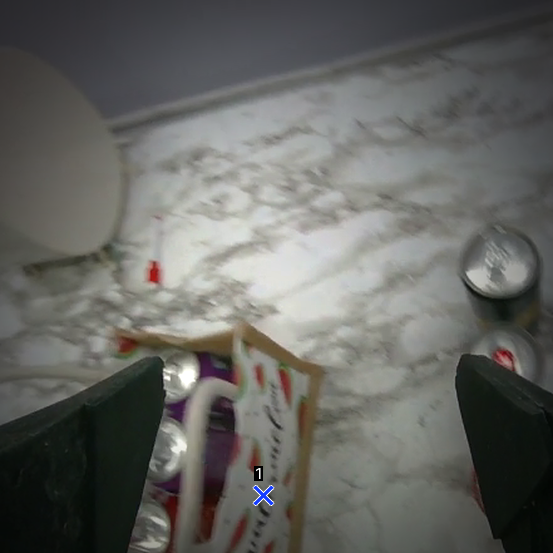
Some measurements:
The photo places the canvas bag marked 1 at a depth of 15.3 inches.
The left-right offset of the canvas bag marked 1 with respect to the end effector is 1.9 inches left.
